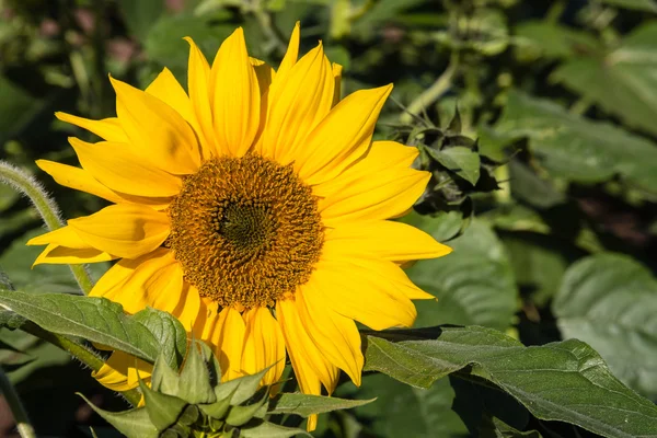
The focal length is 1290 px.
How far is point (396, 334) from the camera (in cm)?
49.2
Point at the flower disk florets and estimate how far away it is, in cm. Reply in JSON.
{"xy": [245, 230], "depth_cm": 51.0}
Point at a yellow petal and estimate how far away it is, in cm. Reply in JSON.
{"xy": [94, 185], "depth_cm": 47.7}
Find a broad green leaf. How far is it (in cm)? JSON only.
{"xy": [468, 281], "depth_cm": 69.9}
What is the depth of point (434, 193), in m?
0.519
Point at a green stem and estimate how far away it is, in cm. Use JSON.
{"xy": [78, 355], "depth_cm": 47.6}
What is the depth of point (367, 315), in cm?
47.6
